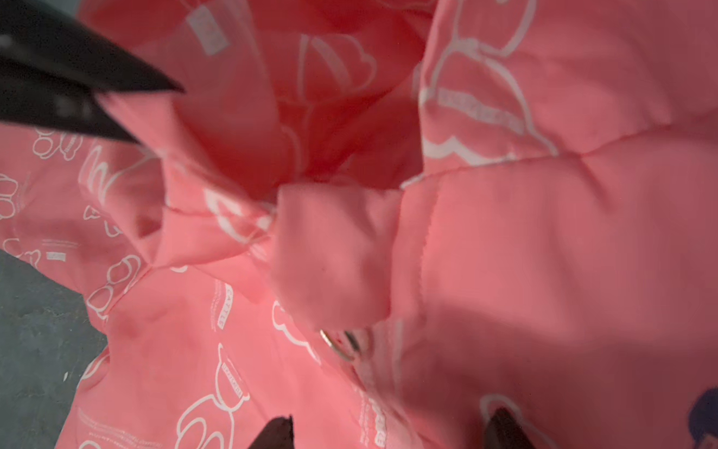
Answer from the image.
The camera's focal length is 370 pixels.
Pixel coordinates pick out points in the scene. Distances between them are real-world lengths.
How far is it from the spot at (x=195, y=305) over to the spot at (x=311, y=357)? Reply in plain English. Answer: About 0.087m.
how far away is the spot at (x=311, y=357) from the camera in this shot
Reply in plain English. Answer: Approximately 0.175m.
hey which is further back, the spot at (x=65, y=361) or the spot at (x=477, y=437)
Reply in plain English. Answer: That would be the spot at (x=65, y=361).
Need depth of the spot at (x=30, y=103) from the camera. Reply in plain English. Answer: The camera is 0.079m from the spot at (x=30, y=103).
